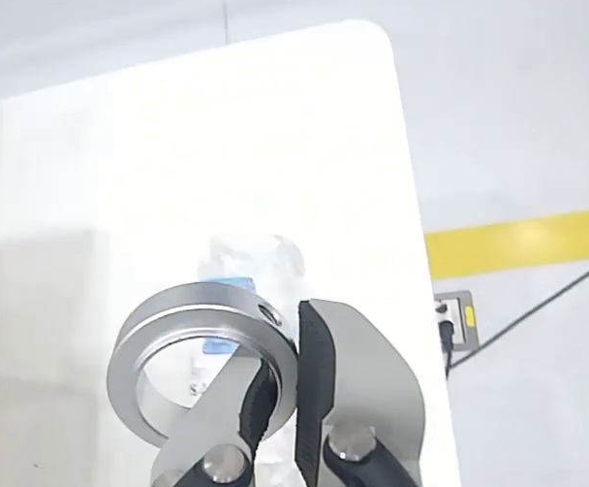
range the spot at (x=58, y=60) to the spot at (x=456, y=208) (centimetres): 109.8
the spot at (x=326, y=45) camera depth (centimetres): 37.7
the spot at (x=481, y=316) distance to camera (centimetres): 86.9
the spot at (x=535, y=350) vs the spot at (x=88, y=243) nearer camera: spot at (x=88, y=243)
